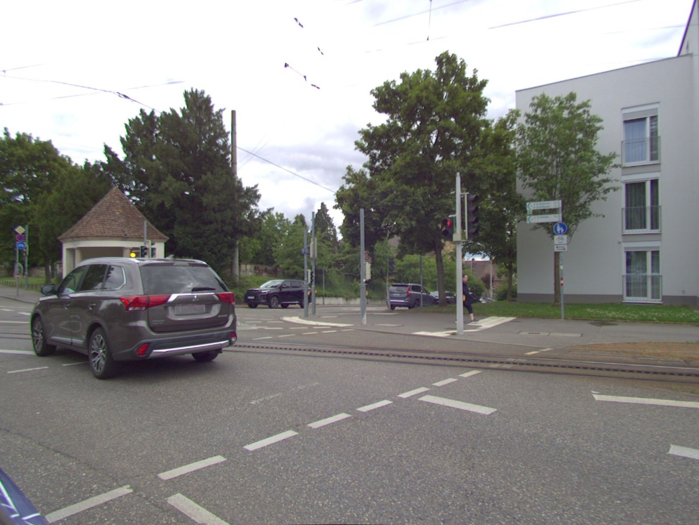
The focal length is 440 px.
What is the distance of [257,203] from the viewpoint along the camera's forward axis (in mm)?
27517

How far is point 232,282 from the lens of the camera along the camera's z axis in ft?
18.8

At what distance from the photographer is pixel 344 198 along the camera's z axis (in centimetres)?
1659

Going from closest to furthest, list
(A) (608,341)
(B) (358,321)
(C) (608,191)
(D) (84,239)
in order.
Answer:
1. (A) (608,341)
2. (B) (358,321)
3. (C) (608,191)
4. (D) (84,239)

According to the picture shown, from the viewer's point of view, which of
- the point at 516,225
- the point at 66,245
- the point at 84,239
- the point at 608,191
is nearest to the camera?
the point at 608,191

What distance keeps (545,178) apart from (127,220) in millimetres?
21076

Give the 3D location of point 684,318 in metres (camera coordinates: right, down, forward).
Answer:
(10.36, 1.67, 13.68)

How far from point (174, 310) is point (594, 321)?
13806 millimetres

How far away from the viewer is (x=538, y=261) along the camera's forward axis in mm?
19822

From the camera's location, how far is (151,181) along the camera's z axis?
24.2 meters

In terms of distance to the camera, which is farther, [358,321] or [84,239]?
[84,239]

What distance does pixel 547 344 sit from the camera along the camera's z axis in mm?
9621

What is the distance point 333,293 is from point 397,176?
63.4 ft

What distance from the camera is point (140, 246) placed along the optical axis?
23508 mm

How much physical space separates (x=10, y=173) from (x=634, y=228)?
137 ft

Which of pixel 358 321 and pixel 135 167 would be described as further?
pixel 135 167

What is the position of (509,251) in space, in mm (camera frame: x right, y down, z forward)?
(10611, -676, 29139)

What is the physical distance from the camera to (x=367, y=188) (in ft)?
59.3

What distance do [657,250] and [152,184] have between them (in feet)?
80.3

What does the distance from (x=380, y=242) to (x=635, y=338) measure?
1202 centimetres

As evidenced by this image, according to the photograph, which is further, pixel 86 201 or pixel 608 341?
pixel 86 201

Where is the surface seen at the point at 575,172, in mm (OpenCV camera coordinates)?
(7930, -3071, 15449)

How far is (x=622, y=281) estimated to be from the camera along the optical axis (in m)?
18.1
